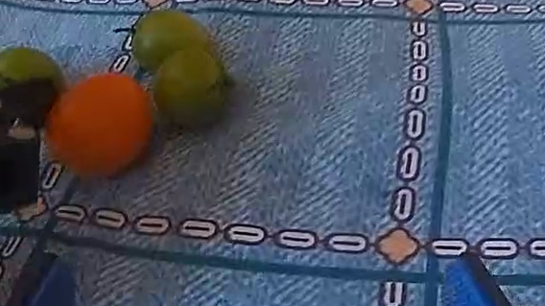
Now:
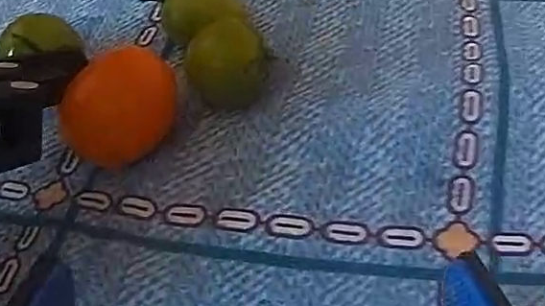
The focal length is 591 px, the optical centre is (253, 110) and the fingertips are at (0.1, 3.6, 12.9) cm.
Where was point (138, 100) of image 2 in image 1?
[114, 119]
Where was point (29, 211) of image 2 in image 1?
[12, 223]
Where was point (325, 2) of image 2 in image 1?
[285, 30]
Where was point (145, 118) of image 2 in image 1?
[120, 136]
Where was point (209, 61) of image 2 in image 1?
[175, 87]
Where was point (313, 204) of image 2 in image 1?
[267, 214]
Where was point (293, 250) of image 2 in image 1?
[248, 255]
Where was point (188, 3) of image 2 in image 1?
[158, 33]
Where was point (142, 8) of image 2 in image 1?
[116, 37]
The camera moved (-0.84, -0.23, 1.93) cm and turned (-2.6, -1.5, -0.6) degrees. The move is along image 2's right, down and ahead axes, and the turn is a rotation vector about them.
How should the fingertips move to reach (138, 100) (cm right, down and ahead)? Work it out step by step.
In image 1: (114, 119)
Lens distortion: too large to triangulate
Estimated depth ≈ 17.6 cm
Right of the camera = (x − centre x) × depth / focal length = (138 − 253) × 17.6 / 591 = -3.4 cm
Down from the camera = (y − centre y) × depth / focal length = (100 − 110) × 17.6 / 591 = -0.3 cm
From the fingertips = (right, down, depth) − fingertips = (-3.4, -0.3, 17.6) − (0.1, 3.6, 12.9) = (-3.5, -3.9, 4.7) cm
Would closing now pinch that exact spot? no
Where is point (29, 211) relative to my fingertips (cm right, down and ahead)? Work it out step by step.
In image 1: (12, 223)
Lens distortion: too large to triangulate
Estimated depth ≈ 18.2 cm
Right of the camera ≈ -7.3 cm
Down from the camera ≈ 3.3 cm
From the fingertips = (right, down, depth) − fingertips = (-7.3, 3.3, 18.2) − (0.1, 3.6, 12.9) = (-7.4, -0.3, 5.3) cm
Would closing now pinch that exact spot? no
